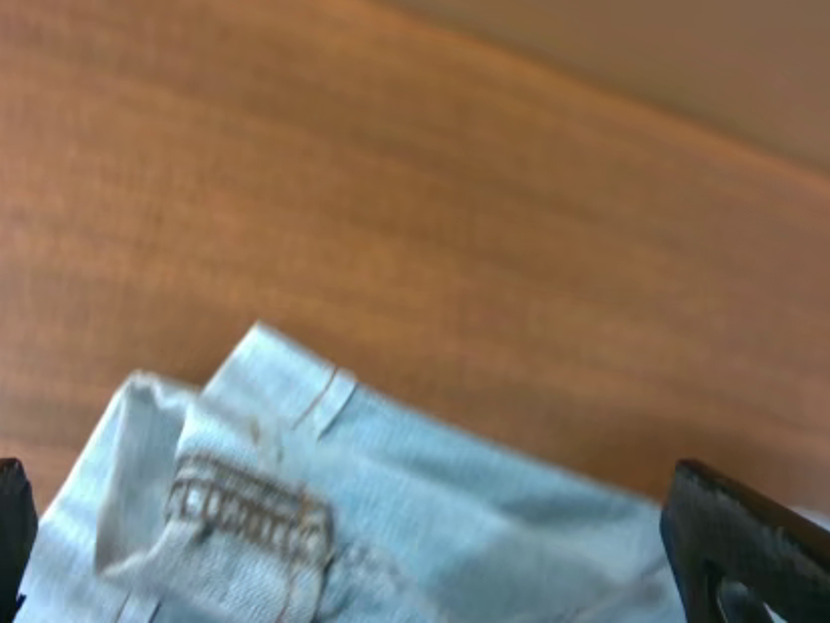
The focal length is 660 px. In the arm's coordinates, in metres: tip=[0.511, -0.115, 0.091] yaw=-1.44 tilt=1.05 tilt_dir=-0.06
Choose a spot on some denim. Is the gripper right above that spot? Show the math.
Denim: at (270, 501)
Where the gripper would land: (251, 565)
Gap right in the picture ~ 0.003 m
Gap up in the picture ~ 0.015 m
Picture right, in the arm's axes = (cos(yaw), sin(yaw)) = (cos(-1.44), sin(-1.44)) = (0.130, -0.991)
Picture up, in the arm's axes = (-sin(yaw), cos(yaw)) = (0.991, 0.130)
Move = gap right * picture right + gap up * picture up = 0.003 * (0.130, -0.991) + 0.015 * (0.991, 0.130) = (0.015, -0.001) m
Target = tip + move = (0.511, -0.115) + (0.015, -0.001) = (0.526, -0.116) m
Length of the move = sqrt(0.015**2 + (-0.001)**2) = 0.015 m
Lined up (within 0.02 m)? 0.015 < 0.02, so yes
